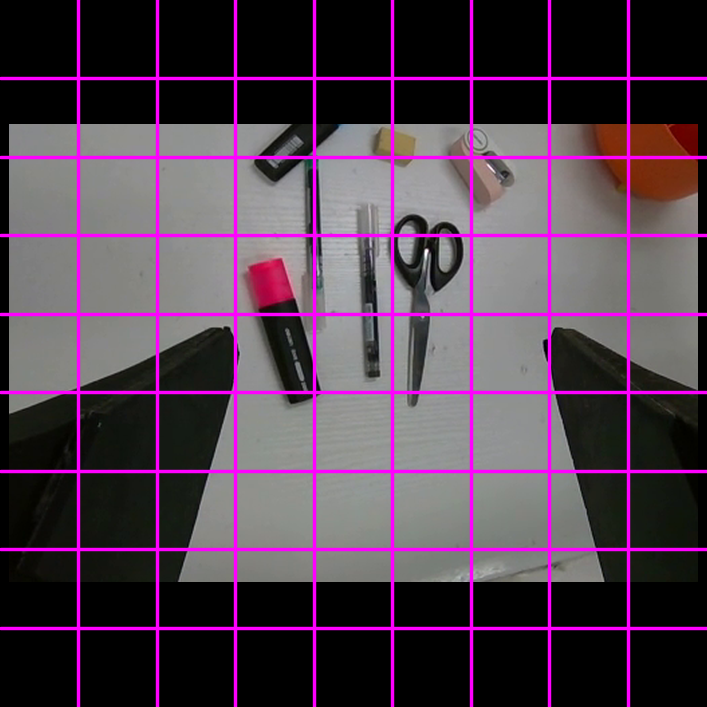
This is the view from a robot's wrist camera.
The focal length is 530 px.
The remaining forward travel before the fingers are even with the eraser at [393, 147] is 29.0 centimetres.
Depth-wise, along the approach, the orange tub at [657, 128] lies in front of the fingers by 32.5 centimetres.
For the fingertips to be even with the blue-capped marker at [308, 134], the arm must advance 27.2 centimetres.
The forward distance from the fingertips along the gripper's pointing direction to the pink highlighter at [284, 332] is 12.6 centimetres.
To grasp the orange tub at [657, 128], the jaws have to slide right.
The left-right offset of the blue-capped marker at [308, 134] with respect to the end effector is 7.6 centimetres to the left.
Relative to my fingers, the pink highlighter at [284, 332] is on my left.
